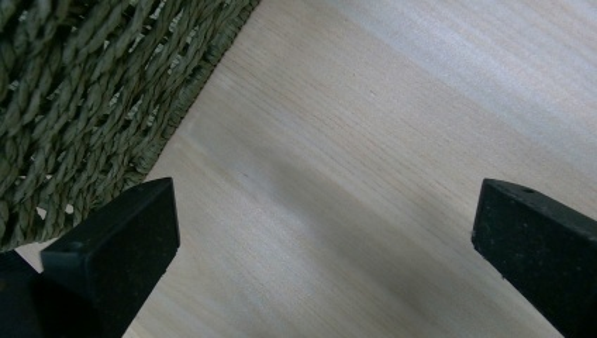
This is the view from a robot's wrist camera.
Input: Distance from camera: which is greater, the spot at pixel (451, 133) or the basket seen at (85, 85)?
Output: the spot at pixel (451, 133)
Input: The spot at pixel (387, 316) is less than 7 centimeters from camera, true? Yes or no?
Output: no
Input: Of the two, the spot at pixel (487, 235) and the spot at pixel (351, 280), which is closest to the camera?
Output: the spot at pixel (487, 235)
Input: From this vantage point, how far off is the spot at pixel (551, 133)? (in cm)
Output: 10.6 centimeters
Input: What's the distance between the basket seen at (85, 85) and the spot at pixel (487, 235)? (in cm)
Output: 11.8 centimeters
Input: Guess how far the spot at pixel (397, 72) is from the lens. (in cm)
Output: 11.6 centimeters
Input: So how far away from us is the spot at pixel (468, 131) in this picture? (in cm)
Output: 11.2 centimeters
